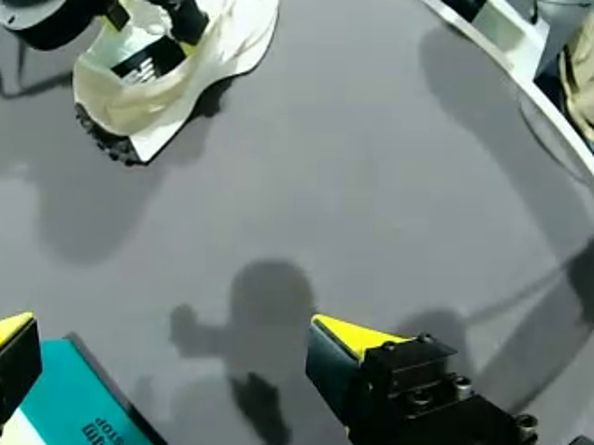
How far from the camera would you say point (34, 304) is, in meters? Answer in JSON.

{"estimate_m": 0.294}

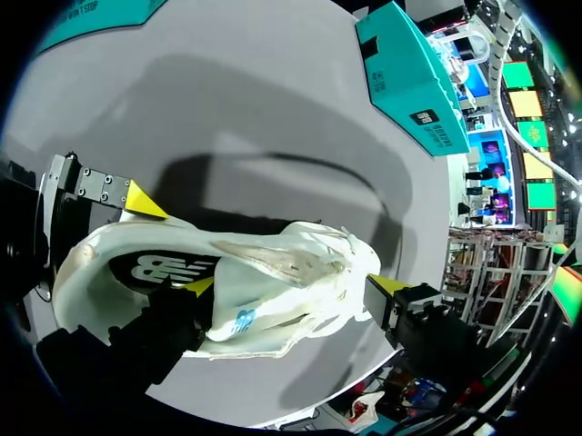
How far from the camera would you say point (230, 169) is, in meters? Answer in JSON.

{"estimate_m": 0.177}

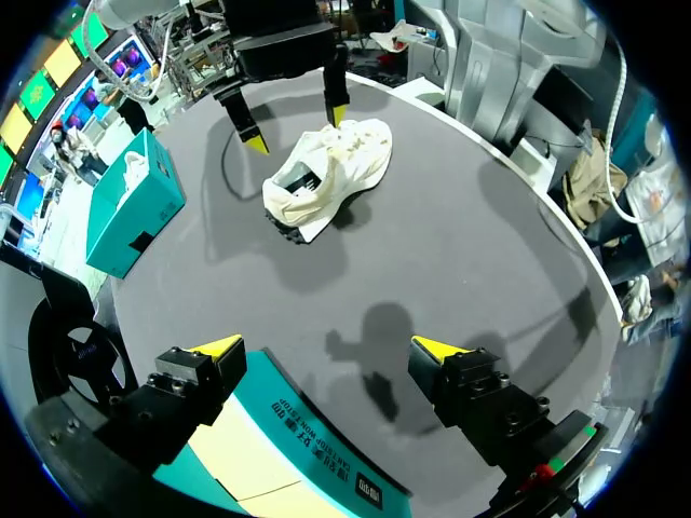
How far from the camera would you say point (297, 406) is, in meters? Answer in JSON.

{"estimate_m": 0.263}

